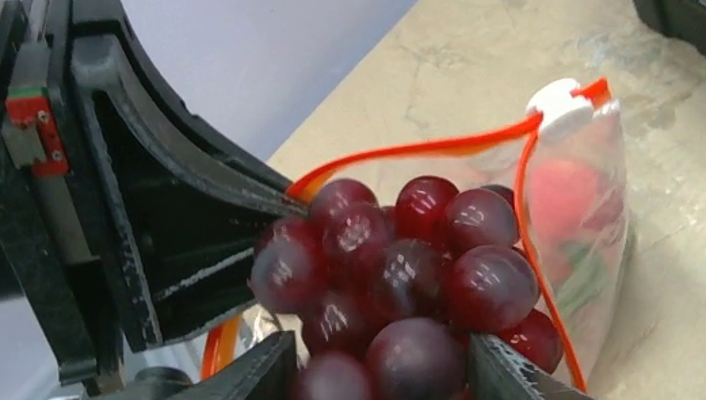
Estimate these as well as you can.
- Does the camera see the point at (599, 381) from a shorter distance than the point at (465, 201)?
= No
- How far apart, point to point, are the point at (292, 370) and the point at (267, 0)? In metres, please. A rough figure will do.
= 0.49
- Quick sanity check: the point at (599, 286) more than 0.2 m out from the camera?
= Yes
- farther from camera: the point at (292, 370) or the point at (141, 111)?
= point at (141, 111)
- Where along the depth axis is the point at (58, 33), counting from the camera? In metres, please. A rough figure will do.
= 0.15
